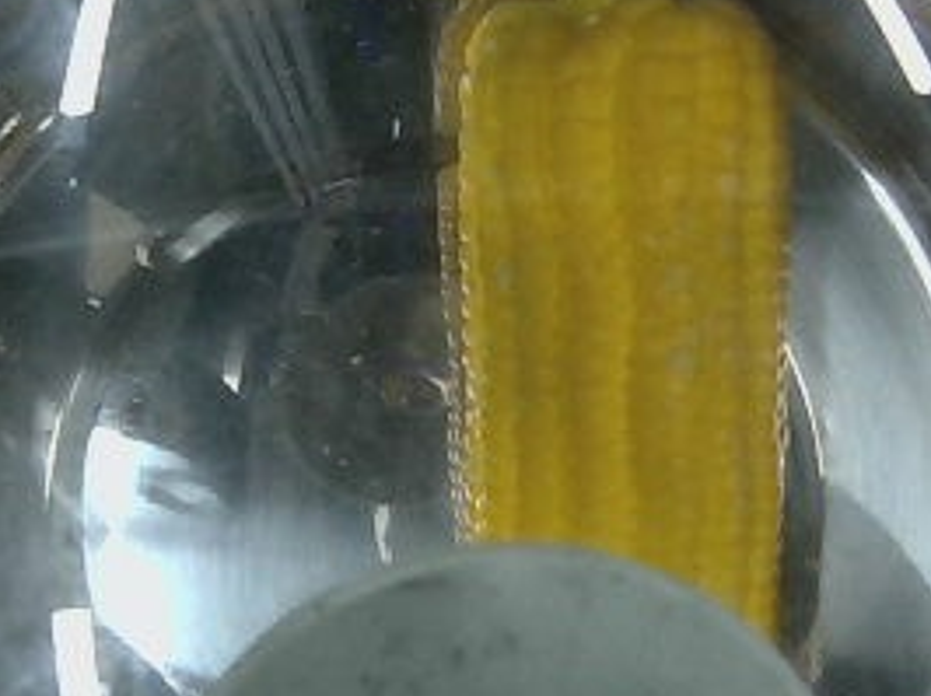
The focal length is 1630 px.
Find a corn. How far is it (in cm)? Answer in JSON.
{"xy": [614, 187], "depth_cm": 21.5}
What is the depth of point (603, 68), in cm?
21.4
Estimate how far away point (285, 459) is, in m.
0.271
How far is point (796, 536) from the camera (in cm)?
27.2
